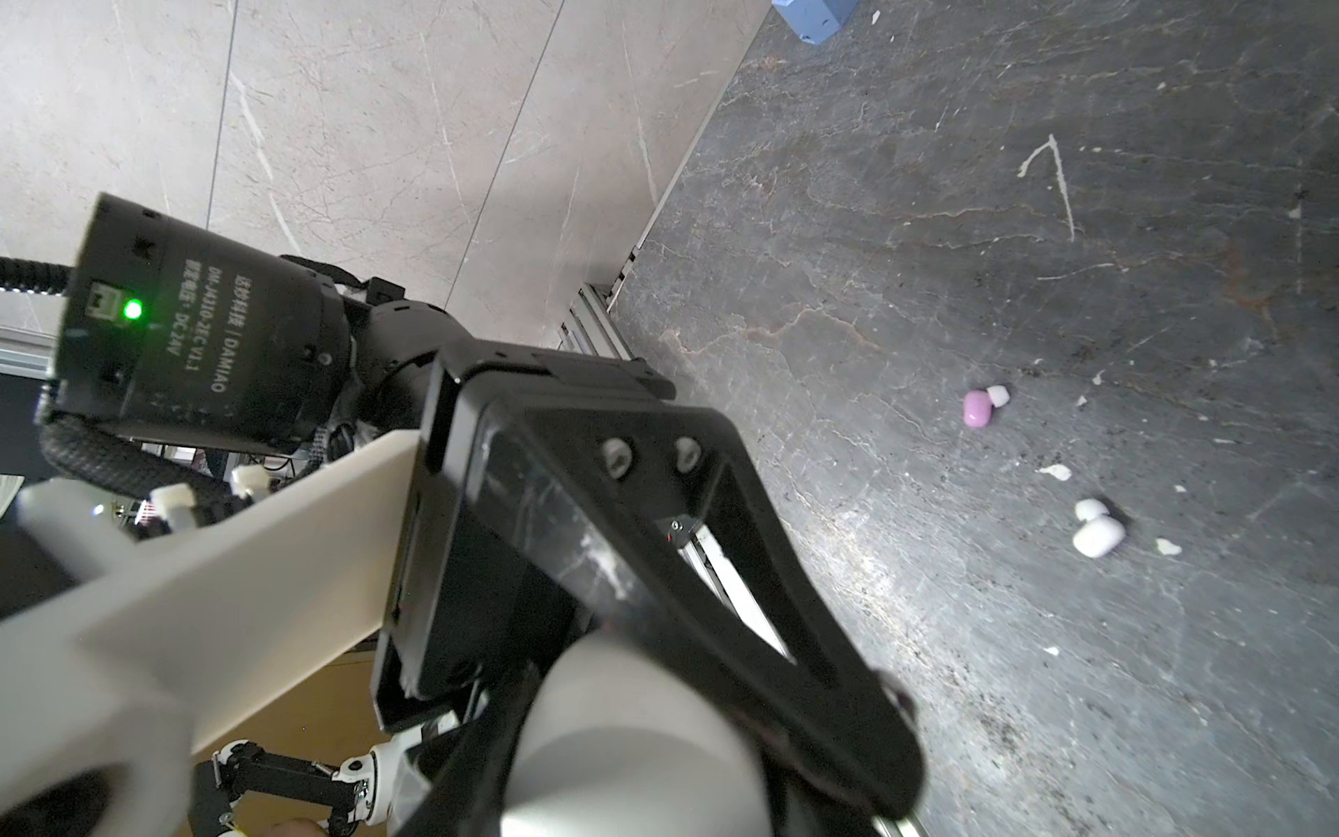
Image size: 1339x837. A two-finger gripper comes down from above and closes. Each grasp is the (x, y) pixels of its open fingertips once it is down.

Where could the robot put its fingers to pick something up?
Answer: [[1050, 525], [1157, 532]]

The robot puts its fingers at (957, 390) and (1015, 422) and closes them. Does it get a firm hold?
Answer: Yes

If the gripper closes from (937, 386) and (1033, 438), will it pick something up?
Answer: Yes

